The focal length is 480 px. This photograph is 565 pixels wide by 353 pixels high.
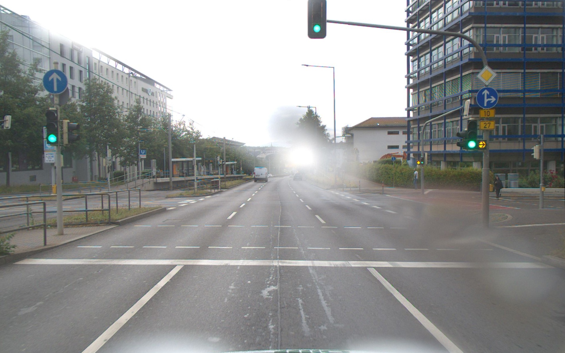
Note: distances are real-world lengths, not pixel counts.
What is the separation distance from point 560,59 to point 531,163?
37.4ft

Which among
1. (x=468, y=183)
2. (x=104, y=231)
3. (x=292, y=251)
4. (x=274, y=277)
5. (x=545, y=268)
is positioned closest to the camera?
(x=274, y=277)

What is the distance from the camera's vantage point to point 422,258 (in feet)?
29.1

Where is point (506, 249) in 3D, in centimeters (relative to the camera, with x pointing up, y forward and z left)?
(-152, 999, -462)

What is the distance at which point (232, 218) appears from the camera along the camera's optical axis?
16.5 meters

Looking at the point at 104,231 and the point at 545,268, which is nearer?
the point at 545,268

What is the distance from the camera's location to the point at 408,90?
188 ft

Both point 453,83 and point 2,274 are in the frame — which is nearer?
point 2,274

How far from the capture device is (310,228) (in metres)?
13.5

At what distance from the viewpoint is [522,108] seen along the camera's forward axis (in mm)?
42917

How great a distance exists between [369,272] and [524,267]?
2.78 m

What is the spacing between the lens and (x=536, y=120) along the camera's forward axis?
151 ft

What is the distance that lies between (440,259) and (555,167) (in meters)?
41.5

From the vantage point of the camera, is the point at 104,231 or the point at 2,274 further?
the point at 104,231

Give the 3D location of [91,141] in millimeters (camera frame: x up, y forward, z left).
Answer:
(4534, 70590, 29037)

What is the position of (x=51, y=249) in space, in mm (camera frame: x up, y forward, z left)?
(-1467, 9699, 4817)

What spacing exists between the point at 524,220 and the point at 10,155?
52.0m

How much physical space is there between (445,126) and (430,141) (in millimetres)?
3857

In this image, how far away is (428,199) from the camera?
99.5 ft

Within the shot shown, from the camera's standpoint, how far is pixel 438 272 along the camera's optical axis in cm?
758

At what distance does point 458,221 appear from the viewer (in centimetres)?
1528

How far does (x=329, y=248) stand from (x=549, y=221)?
26.8 feet

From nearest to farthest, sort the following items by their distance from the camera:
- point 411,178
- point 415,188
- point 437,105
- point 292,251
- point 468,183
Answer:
1. point 292,251
2. point 468,183
3. point 415,188
4. point 411,178
5. point 437,105
